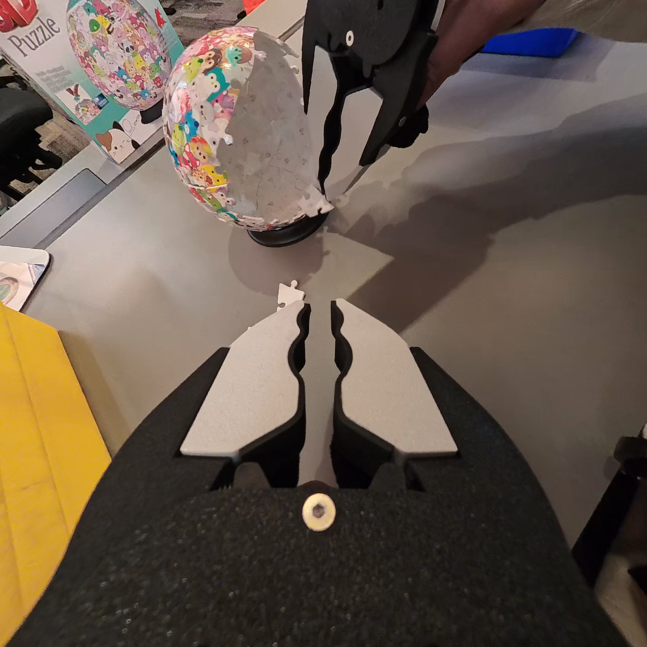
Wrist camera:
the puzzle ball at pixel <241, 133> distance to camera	6.7 in
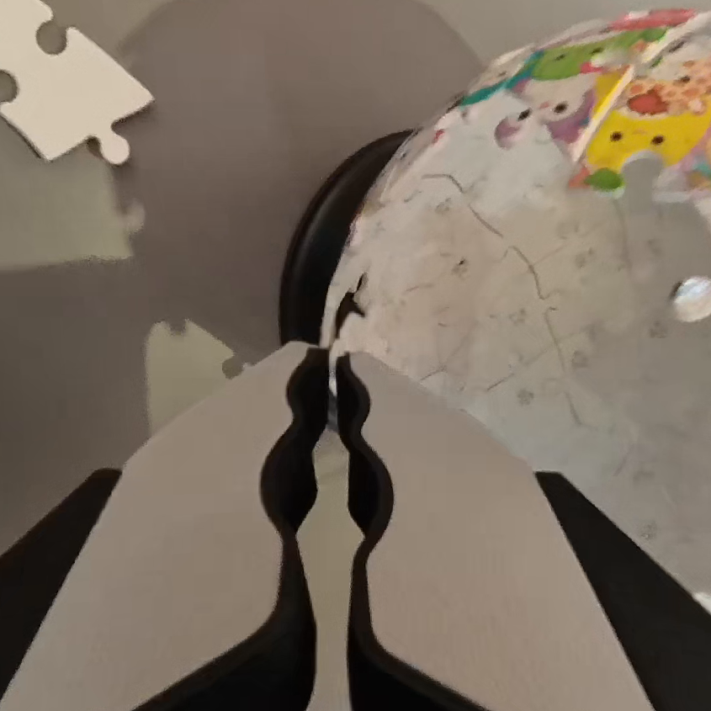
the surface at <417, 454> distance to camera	3.8 in
